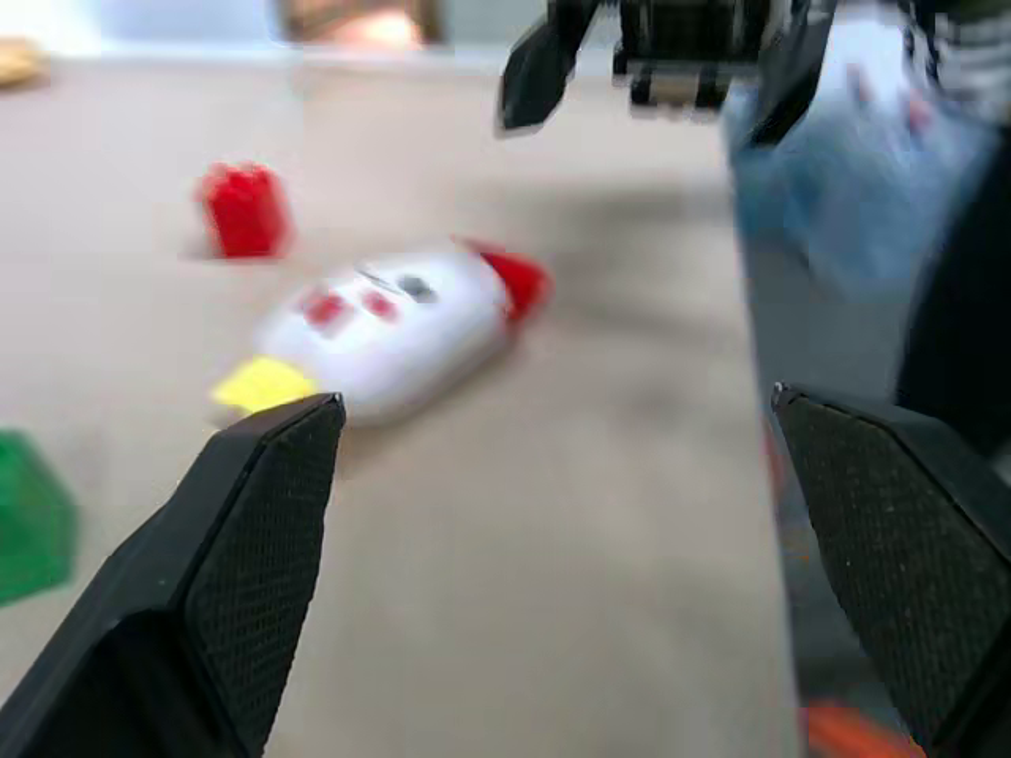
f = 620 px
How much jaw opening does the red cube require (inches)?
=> 1.7 in.
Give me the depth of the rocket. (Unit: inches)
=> 8.4 in.
